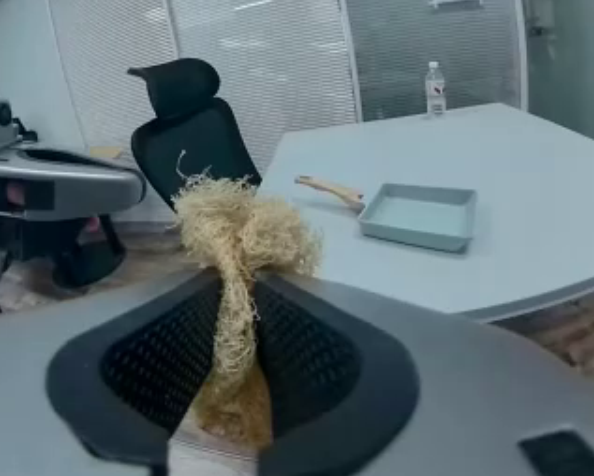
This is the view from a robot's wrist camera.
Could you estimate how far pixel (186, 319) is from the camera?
Pixel (186, 319) has a depth from the camera of 4 inches.
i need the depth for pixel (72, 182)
Pixel (72, 182) sits 5 inches from the camera.
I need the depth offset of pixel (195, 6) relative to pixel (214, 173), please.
The extra depth of pixel (195, 6) over pixel (214, 173) is 16 inches.
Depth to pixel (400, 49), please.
The camera sees pixel (400, 49) at a depth of 48 inches.
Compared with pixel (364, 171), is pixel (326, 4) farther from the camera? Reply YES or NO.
YES
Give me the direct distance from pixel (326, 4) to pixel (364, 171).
The actual distance between pixel (326, 4) and pixel (364, 171) is close to 41 inches.
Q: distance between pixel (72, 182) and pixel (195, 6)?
Going straight from pixel (72, 182) to pixel (195, 6) covers 63 inches.
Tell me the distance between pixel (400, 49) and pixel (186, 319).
The real-world distance between pixel (400, 49) and pixel (186, 319) is approximately 63 inches.
